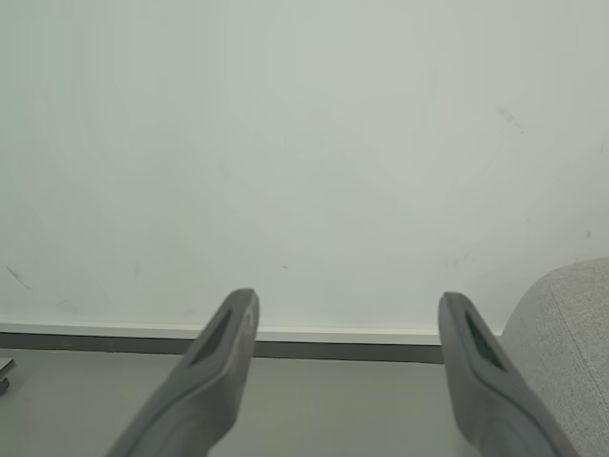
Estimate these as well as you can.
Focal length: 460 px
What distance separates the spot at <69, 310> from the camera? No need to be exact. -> 95 cm
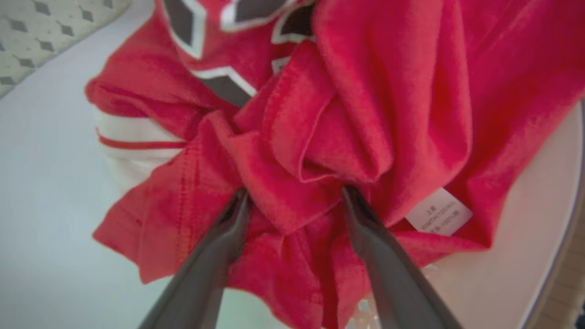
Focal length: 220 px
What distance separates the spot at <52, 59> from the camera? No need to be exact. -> 10 cm
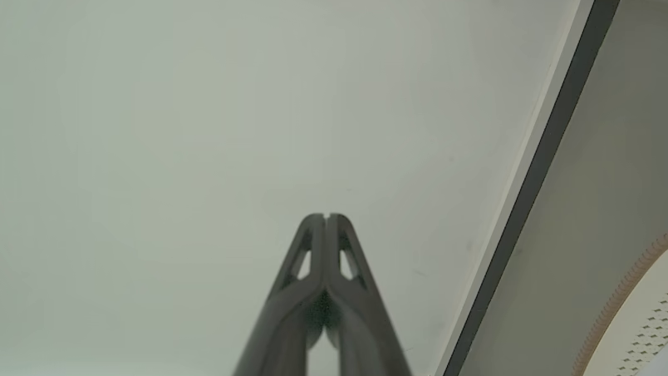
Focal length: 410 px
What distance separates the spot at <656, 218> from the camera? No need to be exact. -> 54 cm
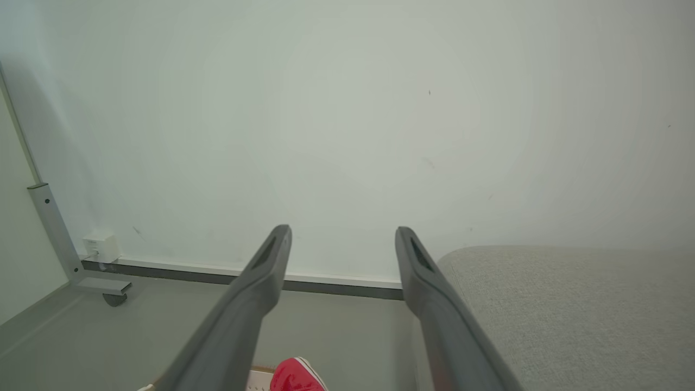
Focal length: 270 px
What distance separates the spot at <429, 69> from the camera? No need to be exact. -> 57 cm
